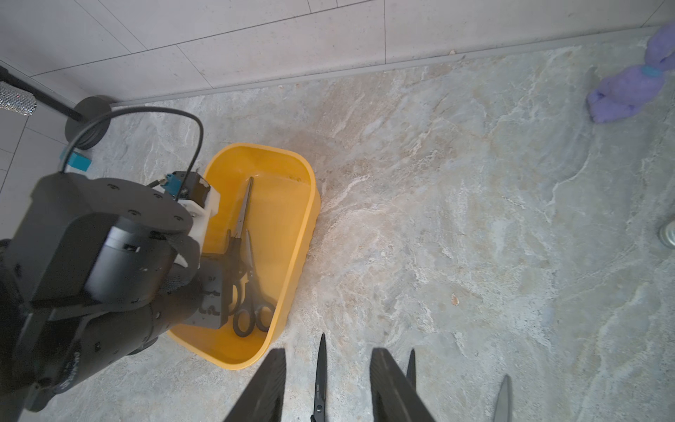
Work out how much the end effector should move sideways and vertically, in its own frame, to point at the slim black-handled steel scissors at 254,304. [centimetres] 10.6 centimetres to the left; 15.9 centimetres down.
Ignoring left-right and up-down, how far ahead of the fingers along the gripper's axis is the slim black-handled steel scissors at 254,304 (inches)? 7.5 inches.
